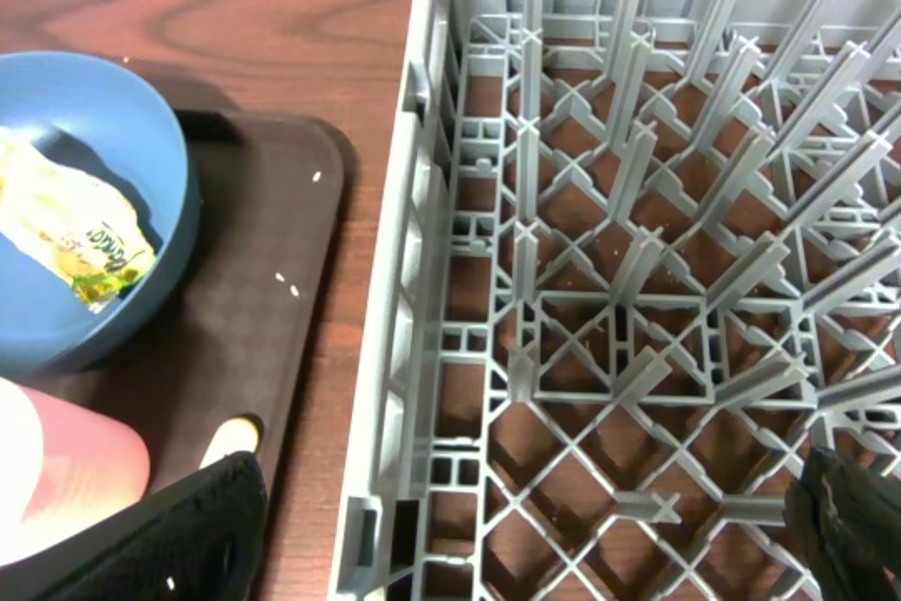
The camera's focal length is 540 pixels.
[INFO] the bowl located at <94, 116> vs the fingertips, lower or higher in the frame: higher
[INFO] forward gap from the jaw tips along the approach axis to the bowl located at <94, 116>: 27 cm
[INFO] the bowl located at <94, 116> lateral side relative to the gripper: left
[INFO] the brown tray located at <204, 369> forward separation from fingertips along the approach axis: 18 cm
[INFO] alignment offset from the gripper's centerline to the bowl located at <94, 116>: left: 26 cm / up: 4 cm
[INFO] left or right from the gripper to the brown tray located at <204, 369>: left
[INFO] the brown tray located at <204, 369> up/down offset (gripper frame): down: 9 cm
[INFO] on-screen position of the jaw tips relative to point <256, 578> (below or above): above
